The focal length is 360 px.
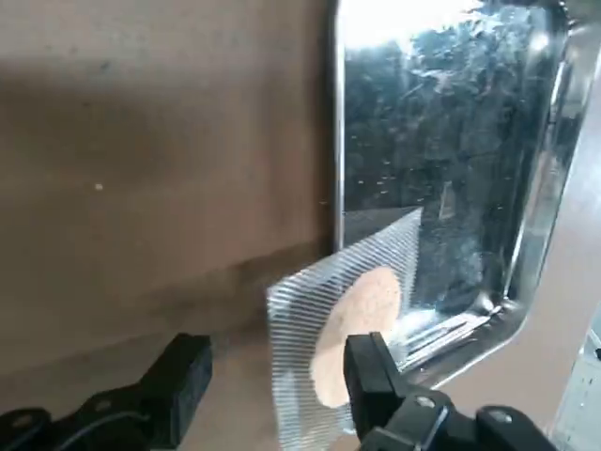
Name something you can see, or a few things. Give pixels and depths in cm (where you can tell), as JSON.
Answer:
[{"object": "mesh", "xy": [343, 319]}, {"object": "tray", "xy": [526, 254], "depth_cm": 29.2}]

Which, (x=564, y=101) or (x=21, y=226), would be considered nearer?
(x=21, y=226)

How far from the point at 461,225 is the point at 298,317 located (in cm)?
15.2

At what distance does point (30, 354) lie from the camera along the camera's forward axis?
0.14 meters

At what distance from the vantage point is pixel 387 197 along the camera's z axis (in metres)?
0.20

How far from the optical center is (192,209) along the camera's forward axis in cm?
15.0

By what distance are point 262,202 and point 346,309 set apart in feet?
0.23

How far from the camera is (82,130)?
0.397 ft

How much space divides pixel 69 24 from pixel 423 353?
0.28 metres

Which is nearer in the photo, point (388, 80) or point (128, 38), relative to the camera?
point (128, 38)

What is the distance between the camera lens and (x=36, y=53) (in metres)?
0.11

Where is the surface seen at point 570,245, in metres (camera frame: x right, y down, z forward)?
(0.266, 0.016, 0.358)

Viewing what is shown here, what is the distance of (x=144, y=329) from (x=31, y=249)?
2.15 inches

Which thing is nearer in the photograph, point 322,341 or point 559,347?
point 322,341

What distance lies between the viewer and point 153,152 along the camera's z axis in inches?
5.31

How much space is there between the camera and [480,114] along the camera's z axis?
221 millimetres

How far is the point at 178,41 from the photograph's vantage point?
127 millimetres

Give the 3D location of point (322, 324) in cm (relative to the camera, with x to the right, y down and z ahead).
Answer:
(0.9, 4.5, 17.1)
